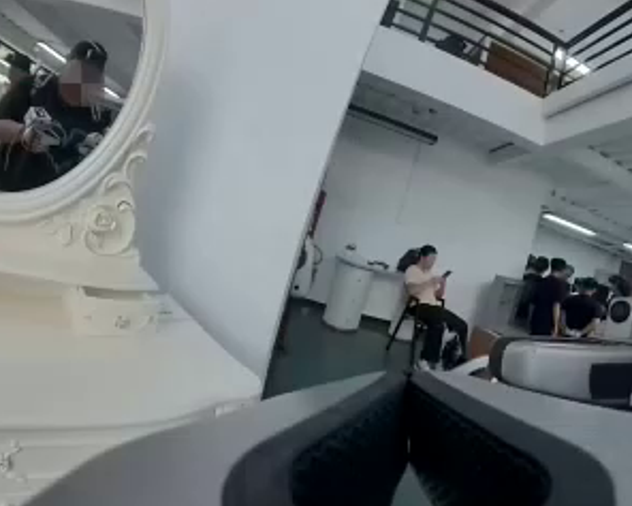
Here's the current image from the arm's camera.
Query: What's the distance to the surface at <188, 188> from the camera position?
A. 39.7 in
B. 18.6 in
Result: A. 39.7 in
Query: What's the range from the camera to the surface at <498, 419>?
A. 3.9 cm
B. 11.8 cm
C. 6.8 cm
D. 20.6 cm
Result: C. 6.8 cm
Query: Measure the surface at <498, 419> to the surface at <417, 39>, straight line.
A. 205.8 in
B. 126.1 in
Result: B. 126.1 in
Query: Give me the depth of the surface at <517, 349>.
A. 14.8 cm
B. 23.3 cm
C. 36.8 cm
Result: A. 14.8 cm
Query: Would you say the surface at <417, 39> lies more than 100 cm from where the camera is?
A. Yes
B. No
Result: A. Yes
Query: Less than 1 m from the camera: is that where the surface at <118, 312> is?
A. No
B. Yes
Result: B. Yes
